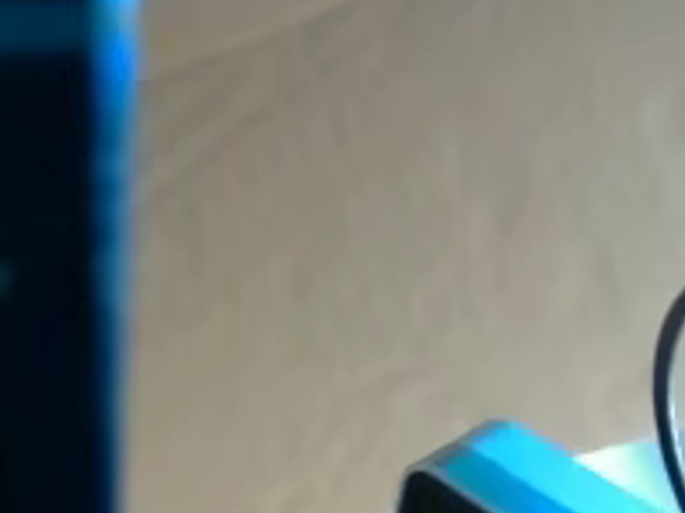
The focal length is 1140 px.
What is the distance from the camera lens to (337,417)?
94.0 cm

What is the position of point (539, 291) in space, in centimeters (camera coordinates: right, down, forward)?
(14.2, 2.8, 92.0)

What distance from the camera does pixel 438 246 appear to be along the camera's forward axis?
90.8cm

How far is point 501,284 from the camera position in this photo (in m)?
0.92

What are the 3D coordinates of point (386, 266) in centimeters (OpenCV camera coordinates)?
(2.8, 0.9, 91.0)

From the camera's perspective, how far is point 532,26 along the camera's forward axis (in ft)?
2.86

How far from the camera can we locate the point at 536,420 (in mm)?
944

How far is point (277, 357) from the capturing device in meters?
0.93

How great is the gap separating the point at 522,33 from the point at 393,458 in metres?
0.34

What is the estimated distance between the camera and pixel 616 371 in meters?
0.94

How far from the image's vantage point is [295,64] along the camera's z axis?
2.855 ft

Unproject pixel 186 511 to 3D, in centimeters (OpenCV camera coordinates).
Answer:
(-13.3, 21.8, 95.9)

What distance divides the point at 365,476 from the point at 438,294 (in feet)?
0.54

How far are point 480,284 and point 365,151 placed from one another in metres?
0.14

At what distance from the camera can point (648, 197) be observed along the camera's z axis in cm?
90.6

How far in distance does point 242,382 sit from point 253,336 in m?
0.04

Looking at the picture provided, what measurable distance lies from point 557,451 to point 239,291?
2.370 feet
